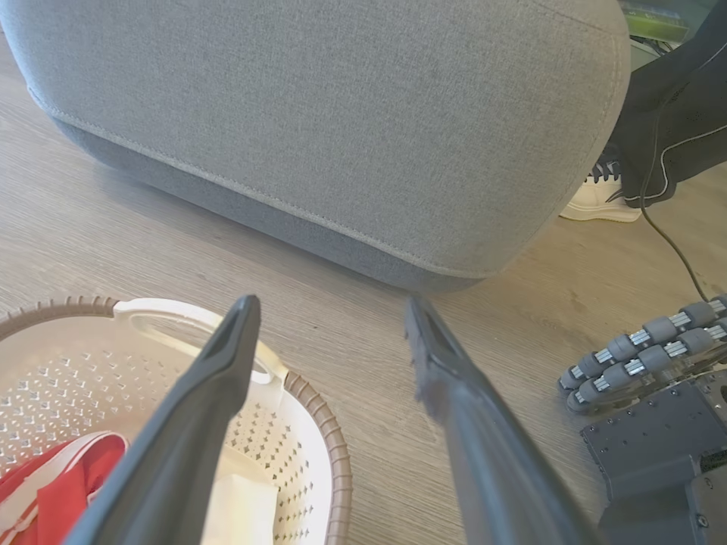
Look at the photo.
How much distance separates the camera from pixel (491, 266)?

38.2 cm

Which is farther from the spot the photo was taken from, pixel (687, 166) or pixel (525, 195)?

pixel (687, 166)

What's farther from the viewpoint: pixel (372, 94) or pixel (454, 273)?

pixel (454, 273)

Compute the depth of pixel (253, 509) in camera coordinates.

27.2 cm

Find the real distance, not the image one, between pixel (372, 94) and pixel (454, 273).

19.2 cm

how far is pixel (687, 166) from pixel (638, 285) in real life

22.5 cm

